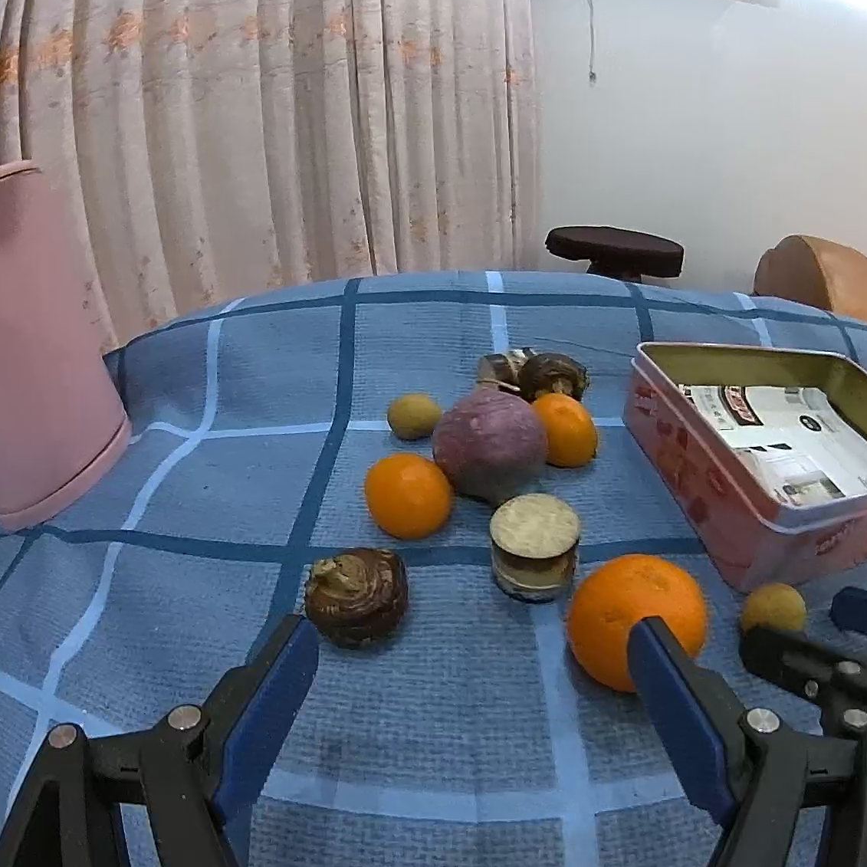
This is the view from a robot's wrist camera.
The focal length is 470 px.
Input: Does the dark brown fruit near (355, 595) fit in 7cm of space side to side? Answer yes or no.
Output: yes
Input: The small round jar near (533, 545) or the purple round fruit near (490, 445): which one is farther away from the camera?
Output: the purple round fruit
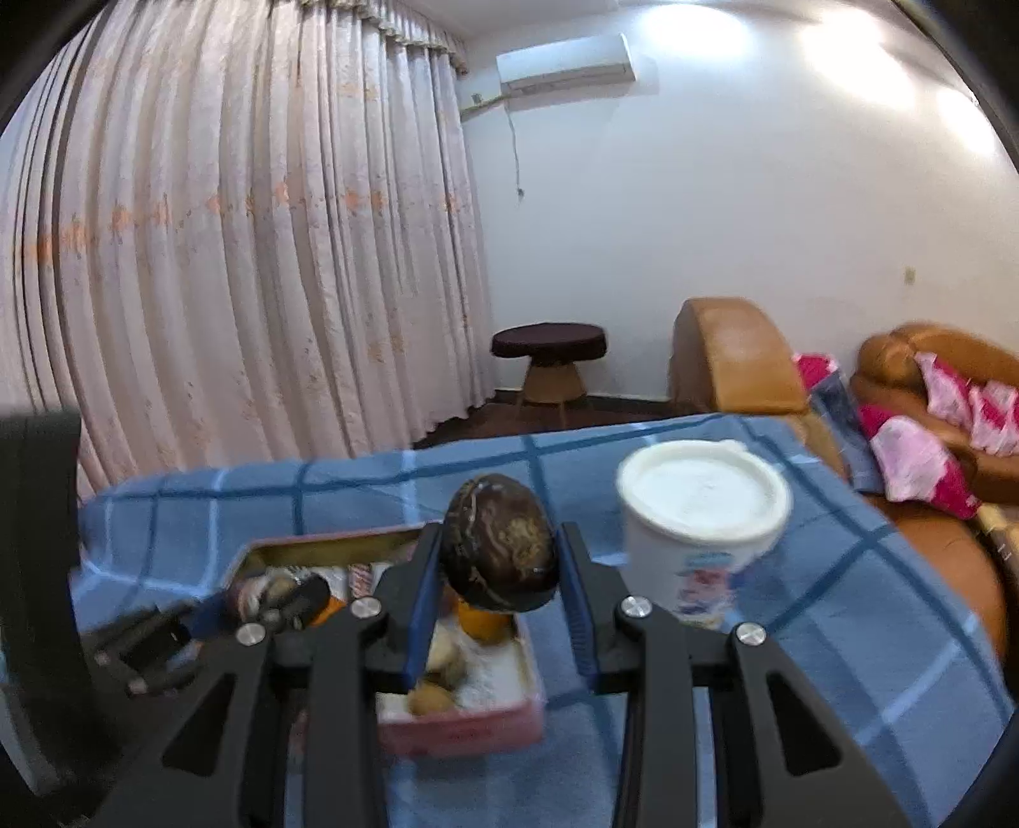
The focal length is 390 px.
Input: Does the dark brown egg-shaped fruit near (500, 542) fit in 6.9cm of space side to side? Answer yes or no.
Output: yes
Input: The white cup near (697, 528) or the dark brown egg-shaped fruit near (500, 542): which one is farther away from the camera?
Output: the white cup
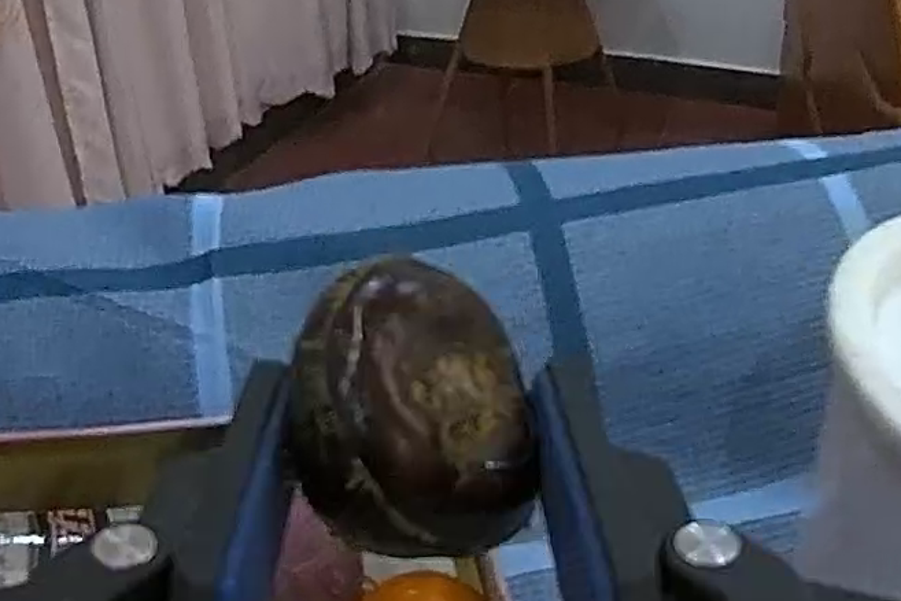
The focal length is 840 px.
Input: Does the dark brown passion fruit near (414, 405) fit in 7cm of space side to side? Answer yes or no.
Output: yes
